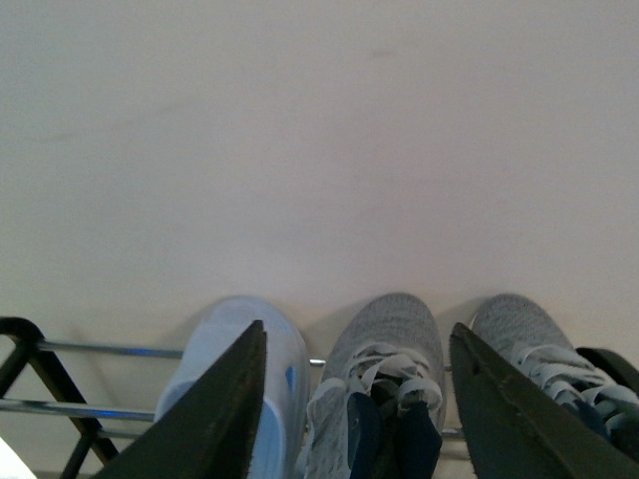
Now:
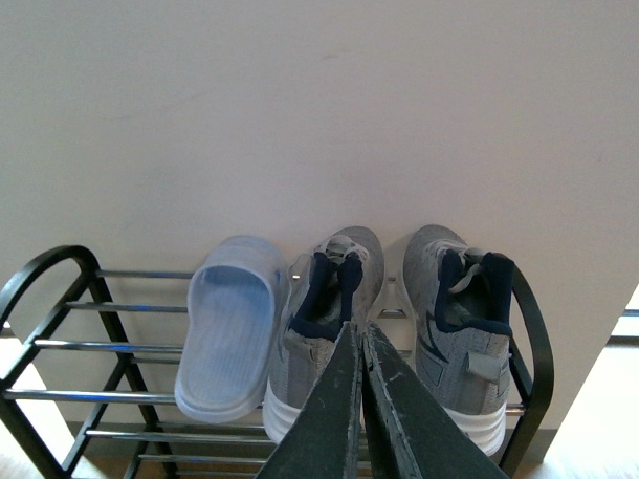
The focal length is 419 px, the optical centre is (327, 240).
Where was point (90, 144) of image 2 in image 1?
[11, 174]
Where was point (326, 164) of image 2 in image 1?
[362, 209]
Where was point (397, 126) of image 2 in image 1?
[475, 159]
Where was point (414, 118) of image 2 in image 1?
[502, 149]
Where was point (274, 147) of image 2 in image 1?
[286, 184]
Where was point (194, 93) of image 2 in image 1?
[161, 105]
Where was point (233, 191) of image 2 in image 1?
[224, 241]
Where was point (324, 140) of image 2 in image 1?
[361, 177]
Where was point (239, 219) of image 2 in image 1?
[234, 277]
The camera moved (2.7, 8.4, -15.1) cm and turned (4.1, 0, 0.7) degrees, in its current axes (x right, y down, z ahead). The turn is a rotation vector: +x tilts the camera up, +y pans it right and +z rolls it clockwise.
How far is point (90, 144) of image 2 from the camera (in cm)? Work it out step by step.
In image 1: (11, 174)
Lens distortion: small
Without the rotation = (11, 174) rotated by (-4.1, 0, -0.7) degrees = (13, 208)
Parallax in x = 13 − 90 = -77 px
Pixels from centre = 13 − 327 = -314 px
Depth = (focal length × move right − pixels from centre × move ahead) ÷ parallax = (419 × 2.7 − (-314) × (-15.1)) ÷ (-77) = (1131.3 − 4741.4) ÷ (-77) = -3610.1 ÷ (-77) = 46.9 cm
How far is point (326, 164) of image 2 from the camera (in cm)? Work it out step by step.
In image 1: (362, 209)
Lens distortion: small
Without the rotation = (362, 209) rotated by (-4.1, 0, -0.7) degrees = (362, 239)
Parallax in y = 239 − 164 = 75 px
Pixels from centre = 239 − 240 = -1 px
Depth = (focal length × move down − pixels from centre × move ahead) ÷ parallax = (419 × 8.4 − (-1) × (-15.1)) ÷ 75 = (3519.6 − 15.1) ÷ 75 = 3504.5 ÷ 75 = 46.7 cm
